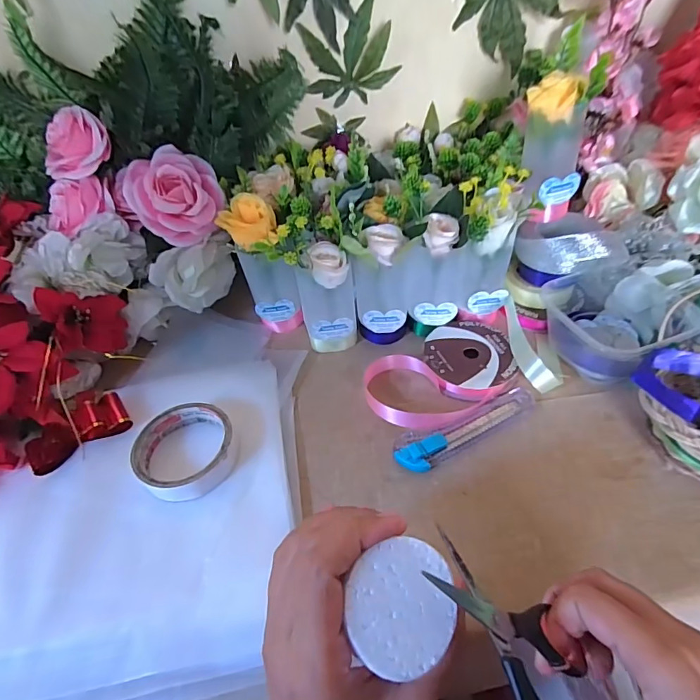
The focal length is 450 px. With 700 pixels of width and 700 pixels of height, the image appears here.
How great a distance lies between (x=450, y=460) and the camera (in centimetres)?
39.2

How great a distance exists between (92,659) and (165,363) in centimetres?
27.4

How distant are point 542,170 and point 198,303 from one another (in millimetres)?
398

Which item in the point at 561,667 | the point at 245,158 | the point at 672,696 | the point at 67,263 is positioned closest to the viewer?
the point at 672,696

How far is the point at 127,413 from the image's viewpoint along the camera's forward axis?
0.45 meters

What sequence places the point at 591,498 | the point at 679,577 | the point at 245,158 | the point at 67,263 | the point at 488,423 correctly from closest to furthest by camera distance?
1. the point at 679,577
2. the point at 591,498
3. the point at 488,423
4. the point at 67,263
5. the point at 245,158

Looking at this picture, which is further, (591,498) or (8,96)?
(8,96)

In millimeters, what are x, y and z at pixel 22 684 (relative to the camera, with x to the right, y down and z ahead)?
(-217, 222, 299)

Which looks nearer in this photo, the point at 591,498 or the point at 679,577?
the point at 679,577

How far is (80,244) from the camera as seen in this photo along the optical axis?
0.46 m

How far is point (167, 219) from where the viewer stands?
1.531 feet

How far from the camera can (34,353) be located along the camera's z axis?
0.43 metres

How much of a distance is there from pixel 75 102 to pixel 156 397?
0.31 meters

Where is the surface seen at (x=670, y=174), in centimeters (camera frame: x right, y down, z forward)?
(33.2, -18.2, 46.9)

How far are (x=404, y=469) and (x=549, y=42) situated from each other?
497 millimetres

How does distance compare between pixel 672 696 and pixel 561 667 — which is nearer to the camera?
pixel 672 696

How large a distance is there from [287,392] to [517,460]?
0.741ft

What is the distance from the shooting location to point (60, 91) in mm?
443

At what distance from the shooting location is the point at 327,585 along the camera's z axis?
0.18m

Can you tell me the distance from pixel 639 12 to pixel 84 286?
0.62 metres

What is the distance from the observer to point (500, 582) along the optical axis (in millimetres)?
320

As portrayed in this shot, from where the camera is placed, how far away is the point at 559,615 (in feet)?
0.72

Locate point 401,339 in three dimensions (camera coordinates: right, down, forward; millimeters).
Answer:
(59, -12, 516)
